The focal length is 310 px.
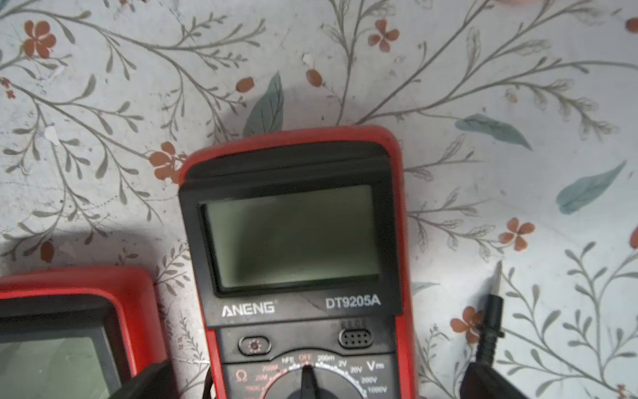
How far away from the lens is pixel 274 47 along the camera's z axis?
139 millimetres

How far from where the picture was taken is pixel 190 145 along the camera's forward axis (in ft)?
0.48

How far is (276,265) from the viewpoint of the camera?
0.402 ft

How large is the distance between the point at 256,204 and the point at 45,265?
129 mm

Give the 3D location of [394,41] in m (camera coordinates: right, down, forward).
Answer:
(0.033, -0.064, 0.136)

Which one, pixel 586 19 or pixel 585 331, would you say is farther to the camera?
pixel 585 331

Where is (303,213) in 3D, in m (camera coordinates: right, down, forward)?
(-0.006, 0.005, 0.118)

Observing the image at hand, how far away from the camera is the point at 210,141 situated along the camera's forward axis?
147 millimetres

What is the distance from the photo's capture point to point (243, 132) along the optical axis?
5.74 inches

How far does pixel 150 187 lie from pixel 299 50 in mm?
94

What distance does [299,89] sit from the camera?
0.464 feet

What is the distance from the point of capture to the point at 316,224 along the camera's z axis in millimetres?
119

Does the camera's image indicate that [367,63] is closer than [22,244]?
Yes

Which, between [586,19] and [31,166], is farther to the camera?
[31,166]

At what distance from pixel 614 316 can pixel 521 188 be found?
0.08 metres

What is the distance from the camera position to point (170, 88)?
0.472ft

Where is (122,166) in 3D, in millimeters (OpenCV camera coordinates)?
(-95, -15, 151)

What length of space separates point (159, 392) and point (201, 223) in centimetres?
5.4

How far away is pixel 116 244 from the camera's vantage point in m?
0.16

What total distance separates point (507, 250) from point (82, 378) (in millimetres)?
202

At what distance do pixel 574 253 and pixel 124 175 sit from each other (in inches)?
8.64
